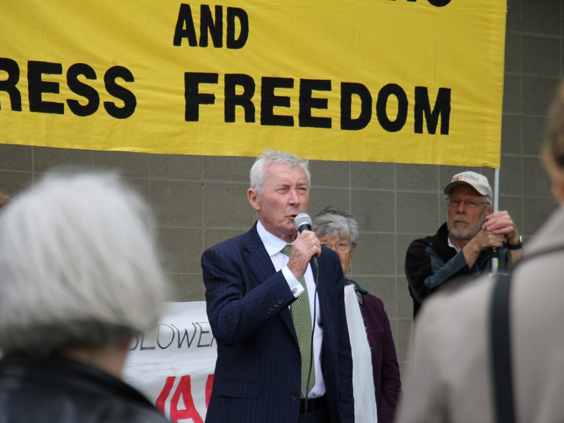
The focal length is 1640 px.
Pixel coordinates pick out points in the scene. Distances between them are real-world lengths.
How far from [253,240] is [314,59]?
4.67ft

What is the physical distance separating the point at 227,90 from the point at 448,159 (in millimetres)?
1413

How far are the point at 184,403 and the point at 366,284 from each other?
16.0 ft

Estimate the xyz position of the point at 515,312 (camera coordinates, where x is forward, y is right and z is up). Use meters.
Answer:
(2.41, 0.34, -0.15)

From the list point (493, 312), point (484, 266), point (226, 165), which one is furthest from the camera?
point (226, 165)

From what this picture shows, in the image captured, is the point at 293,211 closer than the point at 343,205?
Yes

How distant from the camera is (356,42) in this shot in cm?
863

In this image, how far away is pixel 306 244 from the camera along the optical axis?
22.4 ft

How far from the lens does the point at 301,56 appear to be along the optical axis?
27.5 ft

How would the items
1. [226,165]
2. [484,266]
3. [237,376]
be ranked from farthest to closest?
[226,165]
[484,266]
[237,376]

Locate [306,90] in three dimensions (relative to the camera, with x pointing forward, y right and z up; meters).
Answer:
(8.36, 0.12, 0.62)

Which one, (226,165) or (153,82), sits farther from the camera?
(226,165)

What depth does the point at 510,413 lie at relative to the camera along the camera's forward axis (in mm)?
2382

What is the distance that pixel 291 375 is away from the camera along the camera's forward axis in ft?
22.4

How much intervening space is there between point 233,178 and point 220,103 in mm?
5504

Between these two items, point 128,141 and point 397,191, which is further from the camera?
point 397,191

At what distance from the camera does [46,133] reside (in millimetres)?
7504

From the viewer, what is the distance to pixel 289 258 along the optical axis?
6.83 metres

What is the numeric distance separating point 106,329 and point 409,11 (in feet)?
21.2

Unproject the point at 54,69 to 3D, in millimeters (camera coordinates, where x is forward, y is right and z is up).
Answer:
(7590, -1048, 654)

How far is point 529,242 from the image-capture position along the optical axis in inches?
595

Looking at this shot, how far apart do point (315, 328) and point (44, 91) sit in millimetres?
1668

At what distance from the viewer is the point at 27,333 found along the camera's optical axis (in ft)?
8.33
